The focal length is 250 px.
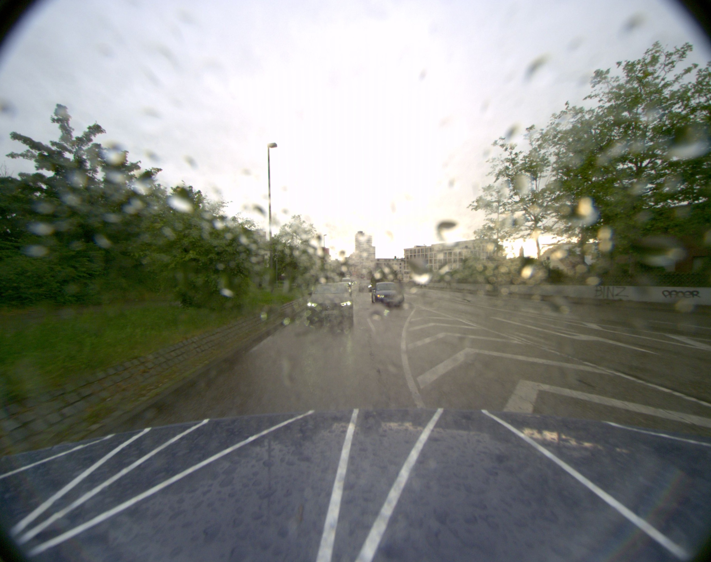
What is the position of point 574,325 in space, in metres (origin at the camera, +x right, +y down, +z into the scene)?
(7.54, 1.42, 8.64)

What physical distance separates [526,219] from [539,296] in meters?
6.78

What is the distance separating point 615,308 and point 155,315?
1938 centimetres

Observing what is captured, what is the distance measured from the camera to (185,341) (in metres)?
5.08

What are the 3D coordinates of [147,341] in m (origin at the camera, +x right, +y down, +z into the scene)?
(-3.67, 1.01, 4.38)

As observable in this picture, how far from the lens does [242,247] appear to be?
807 cm

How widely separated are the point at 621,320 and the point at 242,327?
13.5 metres

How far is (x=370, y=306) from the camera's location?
51.6ft

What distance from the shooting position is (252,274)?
7886mm

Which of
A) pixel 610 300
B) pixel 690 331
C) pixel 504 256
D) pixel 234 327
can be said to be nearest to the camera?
pixel 234 327

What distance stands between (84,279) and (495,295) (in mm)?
28044

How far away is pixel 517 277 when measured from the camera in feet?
86.5

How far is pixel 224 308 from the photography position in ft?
24.0

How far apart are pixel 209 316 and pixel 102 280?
7.91 meters

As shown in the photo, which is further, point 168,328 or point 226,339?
point 226,339

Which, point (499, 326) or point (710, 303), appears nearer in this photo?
point (499, 326)

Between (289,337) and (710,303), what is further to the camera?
(710,303)

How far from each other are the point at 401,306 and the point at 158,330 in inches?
476

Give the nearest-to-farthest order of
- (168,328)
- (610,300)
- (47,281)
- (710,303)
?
(168,328) < (47,281) < (710,303) < (610,300)

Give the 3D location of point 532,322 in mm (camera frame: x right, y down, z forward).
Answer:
(6542, 1424, 9300)

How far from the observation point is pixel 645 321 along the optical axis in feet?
29.8

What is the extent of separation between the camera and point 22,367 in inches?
116

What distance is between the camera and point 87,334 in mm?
4058
